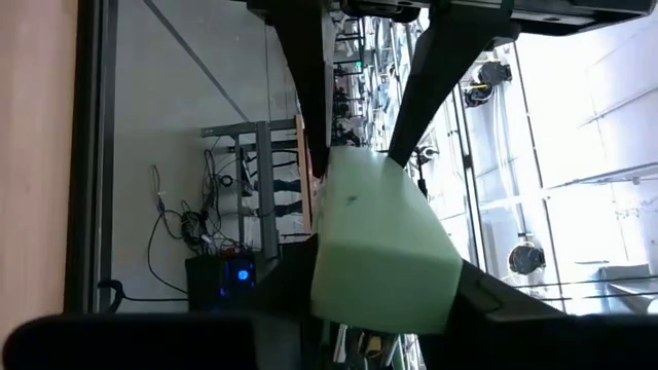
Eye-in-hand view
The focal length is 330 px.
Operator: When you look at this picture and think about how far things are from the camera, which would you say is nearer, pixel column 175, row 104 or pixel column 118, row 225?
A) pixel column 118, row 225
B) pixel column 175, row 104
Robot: A)
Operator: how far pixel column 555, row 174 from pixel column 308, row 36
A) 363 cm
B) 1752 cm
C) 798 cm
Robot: A)
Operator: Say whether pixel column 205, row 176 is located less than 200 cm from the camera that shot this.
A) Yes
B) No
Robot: B)
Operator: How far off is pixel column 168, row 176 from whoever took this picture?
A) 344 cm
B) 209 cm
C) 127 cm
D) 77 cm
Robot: B)
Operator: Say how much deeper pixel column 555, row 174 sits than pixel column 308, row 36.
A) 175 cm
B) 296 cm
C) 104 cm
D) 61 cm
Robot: B)
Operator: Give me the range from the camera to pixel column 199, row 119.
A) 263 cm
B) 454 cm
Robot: A)
